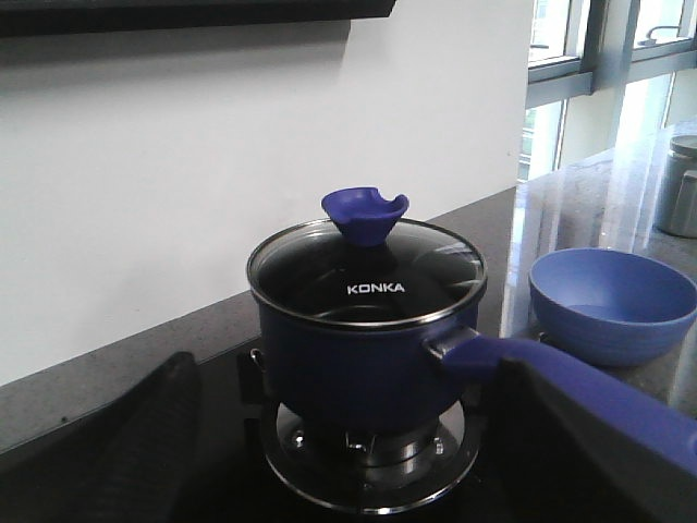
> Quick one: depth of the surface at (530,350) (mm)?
281 millimetres.
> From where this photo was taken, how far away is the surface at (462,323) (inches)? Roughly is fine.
13 inches.
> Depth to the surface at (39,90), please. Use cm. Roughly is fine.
44 centimetres.
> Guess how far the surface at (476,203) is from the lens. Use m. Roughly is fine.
0.87 metres.
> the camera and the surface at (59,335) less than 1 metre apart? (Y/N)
Y.
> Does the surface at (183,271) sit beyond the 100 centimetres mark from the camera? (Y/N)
N.
